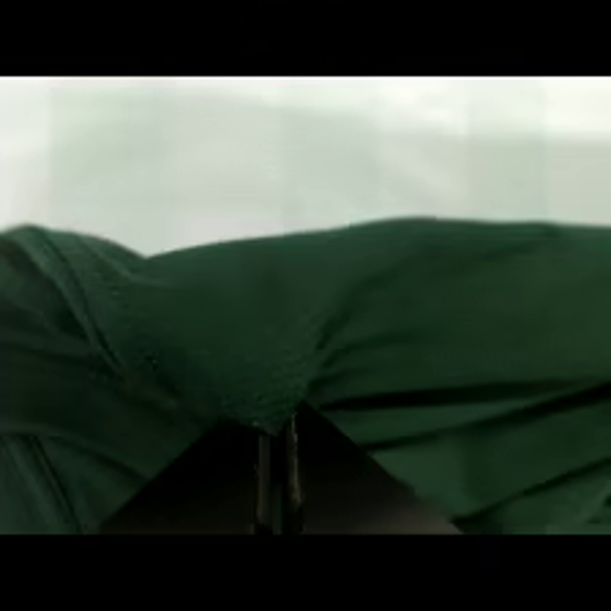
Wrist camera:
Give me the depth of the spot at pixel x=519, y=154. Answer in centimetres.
27.1 cm.
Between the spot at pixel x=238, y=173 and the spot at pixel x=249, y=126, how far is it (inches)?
I'd say 0.7 in.
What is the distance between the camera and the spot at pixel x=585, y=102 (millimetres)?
It's 283 mm away.
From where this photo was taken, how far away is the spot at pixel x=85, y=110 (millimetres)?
The spot at pixel x=85, y=110 sits about 215 mm away.
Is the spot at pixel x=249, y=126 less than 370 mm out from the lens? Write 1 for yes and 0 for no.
1
